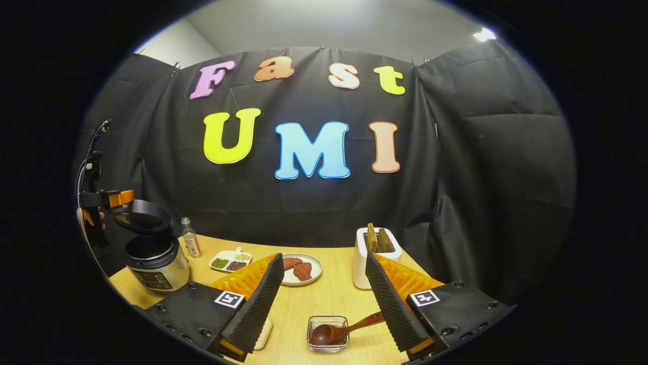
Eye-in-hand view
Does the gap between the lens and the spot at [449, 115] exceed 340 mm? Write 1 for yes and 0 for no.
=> 1
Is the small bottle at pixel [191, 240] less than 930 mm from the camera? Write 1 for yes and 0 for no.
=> 1
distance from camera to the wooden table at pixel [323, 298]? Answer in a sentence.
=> The camera sees the wooden table at pixel [323, 298] at a depth of 385 mm.
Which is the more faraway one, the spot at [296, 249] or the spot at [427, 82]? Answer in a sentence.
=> Comparing how far the spot at [296, 249] and the spot at [427, 82] are from the camera, the farther is the spot at [427, 82].
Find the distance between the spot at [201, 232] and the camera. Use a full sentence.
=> The distance from the camera to the spot at [201, 232] comes out to 772 mm.
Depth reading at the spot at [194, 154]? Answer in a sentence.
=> Measured from the camera, the spot at [194, 154] is 748 mm away.
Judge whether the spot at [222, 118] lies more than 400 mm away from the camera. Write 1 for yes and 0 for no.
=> 1
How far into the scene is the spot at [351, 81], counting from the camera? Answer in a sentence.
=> From where the picture was taken, the spot at [351, 81] is about 845 mm away.
